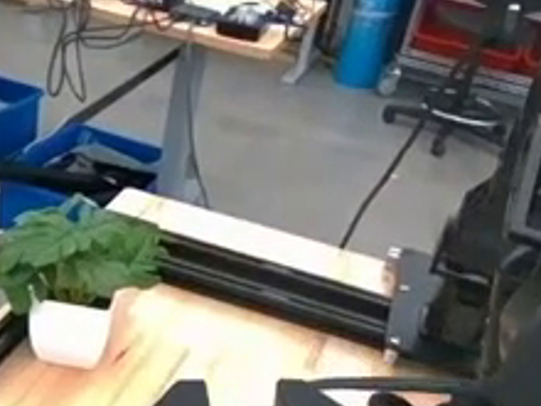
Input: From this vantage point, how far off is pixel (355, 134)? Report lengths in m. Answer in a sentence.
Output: Pixel (355, 134) lies at roughly 3.920m from the camera.
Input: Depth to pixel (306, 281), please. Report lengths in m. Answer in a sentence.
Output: The depth of pixel (306, 281) is 0.827m.
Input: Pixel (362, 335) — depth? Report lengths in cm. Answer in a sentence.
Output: Pixel (362, 335) lies at roughly 78.0cm from the camera.
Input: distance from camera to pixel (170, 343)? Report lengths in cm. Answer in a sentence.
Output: In this image, the depth of pixel (170, 343) is roughly 70.9cm.
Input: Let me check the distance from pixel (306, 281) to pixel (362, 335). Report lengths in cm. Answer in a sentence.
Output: The vector from pixel (306, 281) to pixel (362, 335) has a length of 8.5cm.
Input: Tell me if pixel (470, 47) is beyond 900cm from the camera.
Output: No
